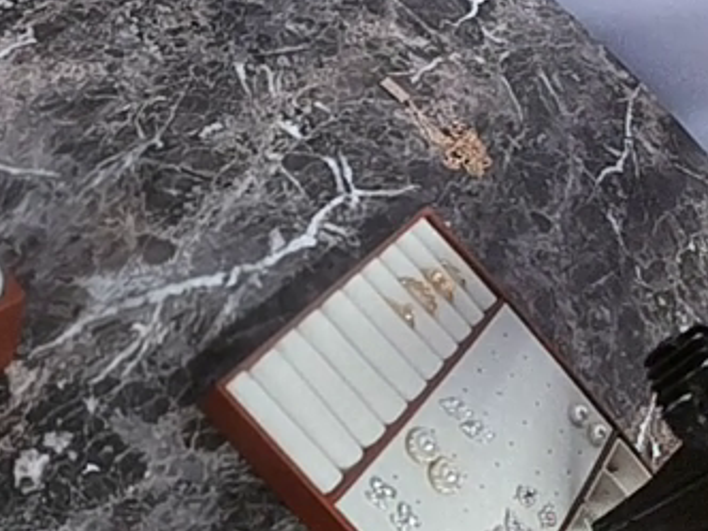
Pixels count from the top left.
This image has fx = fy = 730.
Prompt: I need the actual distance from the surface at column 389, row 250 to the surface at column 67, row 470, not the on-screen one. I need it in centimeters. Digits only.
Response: 17.5

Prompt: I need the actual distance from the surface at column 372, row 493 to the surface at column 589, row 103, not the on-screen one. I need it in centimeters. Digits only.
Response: 41.0

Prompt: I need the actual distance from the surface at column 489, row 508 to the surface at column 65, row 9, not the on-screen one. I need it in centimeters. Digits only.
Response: 32.6

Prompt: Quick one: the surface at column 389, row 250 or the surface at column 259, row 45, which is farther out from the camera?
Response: surface at column 259, row 45

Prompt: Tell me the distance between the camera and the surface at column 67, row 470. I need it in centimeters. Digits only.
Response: 24.2

